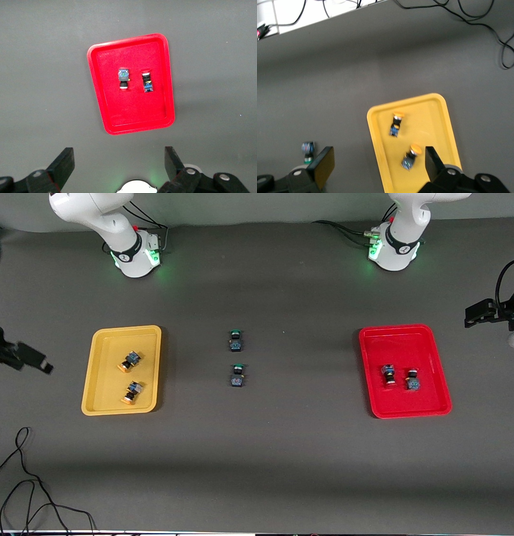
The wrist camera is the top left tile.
Query: distance from camera to the spot at 197,96? Tell me briefly.
Result: 57.9 cm or so.
Query: What's the camera depth reading for the red tray seen at 133,112? Tell me briefly.
Result: Roughly 59.7 cm.
Query: In this image, which is closer: the spot at 165,145 or the spot at 108,62? Answer in a sentence.
Result: The spot at 108,62 is closest.
Query: How much distance lies between the red tray seen at 133,112 and the spot at 197,96, point to point? Answer in a sentence.
Result: It comes to 24.8 cm.
Query: Distance from the spot at 84,119 to the spot at 87,118? Tell me briefly.
Result: 1.5 cm or so.
